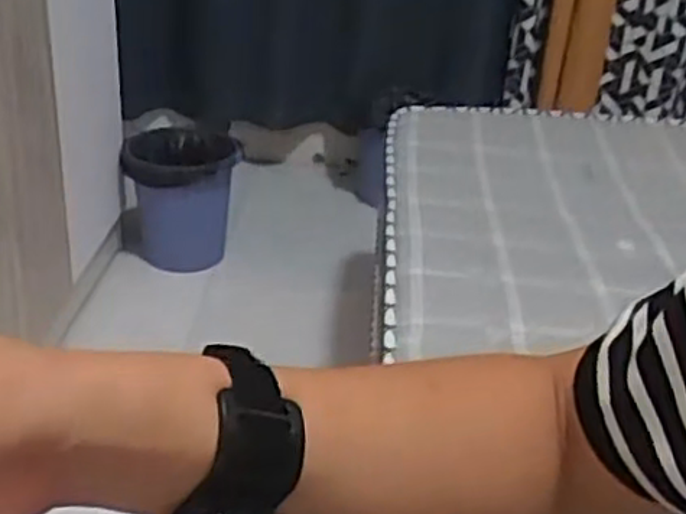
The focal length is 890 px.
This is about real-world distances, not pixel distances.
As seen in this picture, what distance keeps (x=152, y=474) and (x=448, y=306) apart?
0.745 meters

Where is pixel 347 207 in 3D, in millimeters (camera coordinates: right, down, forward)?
(9, -112, 1997)

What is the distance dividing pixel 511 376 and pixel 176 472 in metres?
0.166

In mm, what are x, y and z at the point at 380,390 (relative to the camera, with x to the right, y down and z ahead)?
(15, 54, 362)

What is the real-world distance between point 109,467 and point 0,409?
49mm

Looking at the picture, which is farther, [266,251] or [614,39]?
[614,39]

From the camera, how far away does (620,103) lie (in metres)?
2.238

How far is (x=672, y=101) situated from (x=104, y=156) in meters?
1.349

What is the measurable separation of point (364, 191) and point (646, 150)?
2.317ft

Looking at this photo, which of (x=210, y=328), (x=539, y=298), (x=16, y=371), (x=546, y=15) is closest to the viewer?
(x=16, y=371)

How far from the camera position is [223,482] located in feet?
1.030

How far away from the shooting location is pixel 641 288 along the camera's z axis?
113.6cm

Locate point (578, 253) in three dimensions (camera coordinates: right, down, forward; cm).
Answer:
(31.2, -0.5, 119.6)

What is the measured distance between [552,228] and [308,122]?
1.086m

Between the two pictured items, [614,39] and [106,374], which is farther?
[614,39]

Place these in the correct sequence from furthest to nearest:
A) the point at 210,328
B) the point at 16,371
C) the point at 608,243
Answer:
the point at 210,328 > the point at 608,243 > the point at 16,371

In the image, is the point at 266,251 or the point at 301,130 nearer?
the point at 266,251

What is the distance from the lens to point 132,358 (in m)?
0.306

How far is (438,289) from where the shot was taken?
1.053 m

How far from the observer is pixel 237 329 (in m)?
1.774

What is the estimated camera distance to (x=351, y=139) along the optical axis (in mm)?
2125

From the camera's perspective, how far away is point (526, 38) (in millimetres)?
2148

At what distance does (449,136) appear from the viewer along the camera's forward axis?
150.8cm
